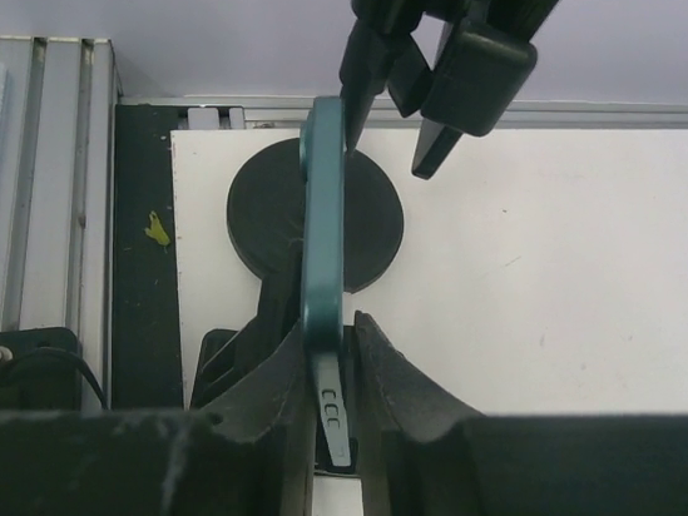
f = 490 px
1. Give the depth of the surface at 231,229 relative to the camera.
29.3 centimetres
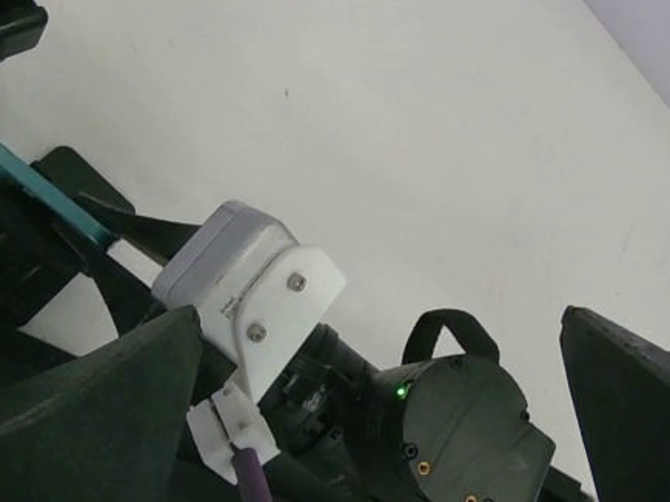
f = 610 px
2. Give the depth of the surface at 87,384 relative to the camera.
9.8 centimetres
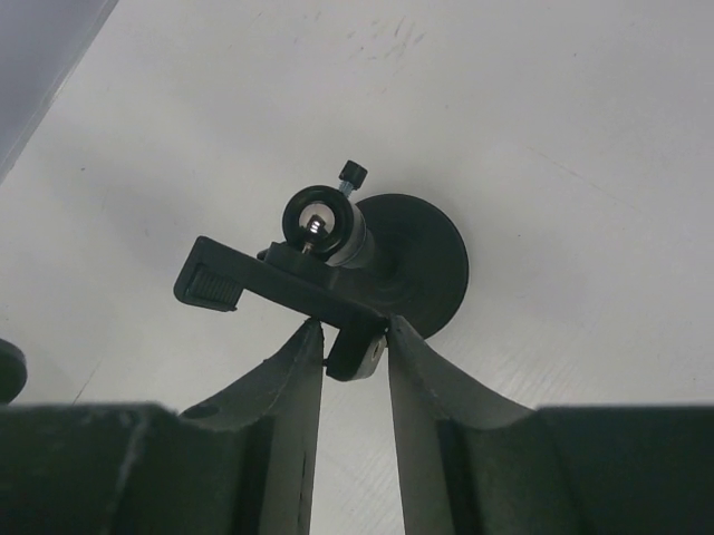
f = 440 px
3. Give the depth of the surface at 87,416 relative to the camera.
3.4 centimetres
